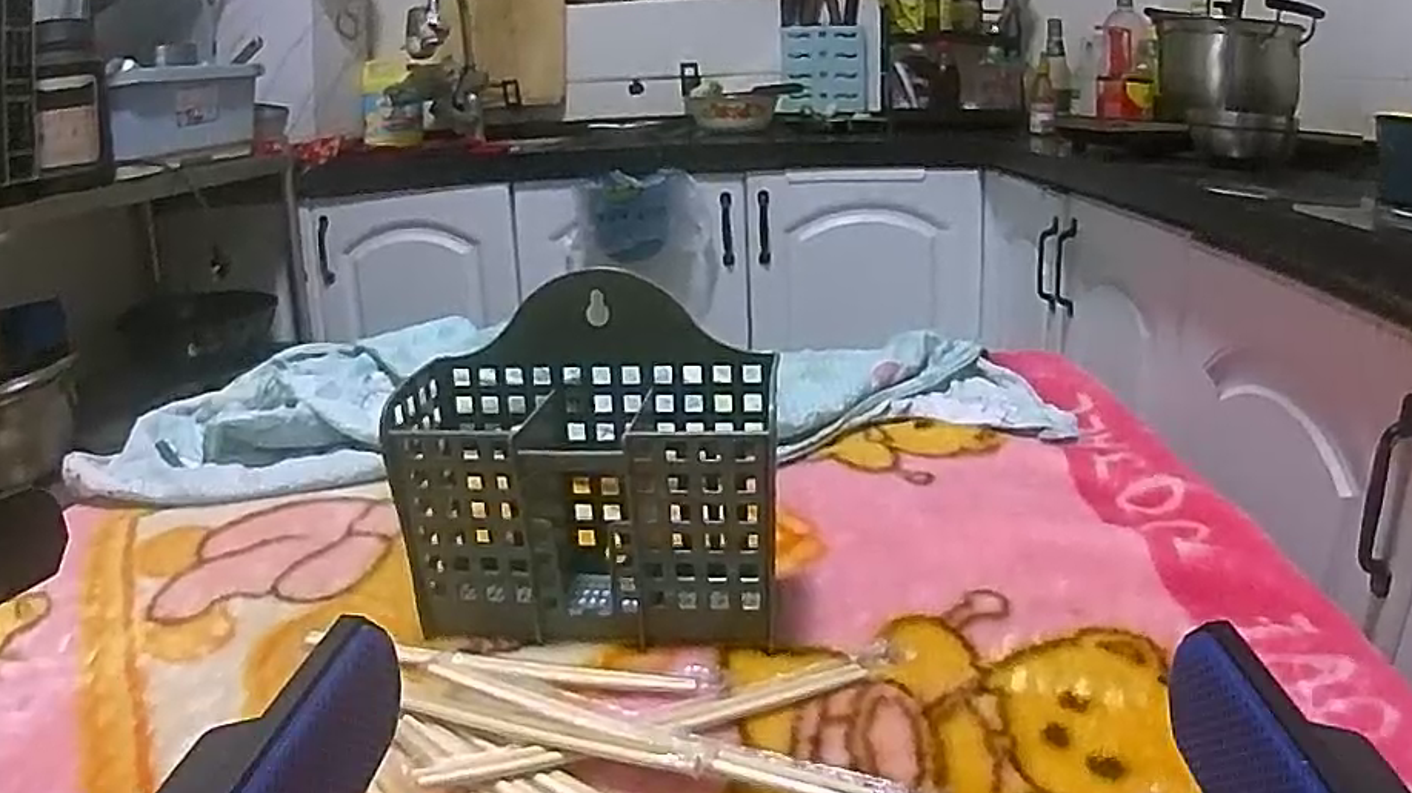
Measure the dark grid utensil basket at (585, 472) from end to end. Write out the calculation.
Real size ~ 17.3 cm
Opposite edges: (578, 274), (578, 638)
Size in pixels = 638 - 274 = 364 px
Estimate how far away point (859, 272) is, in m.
1.625
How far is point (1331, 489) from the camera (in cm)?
55.3
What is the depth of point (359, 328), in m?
1.639
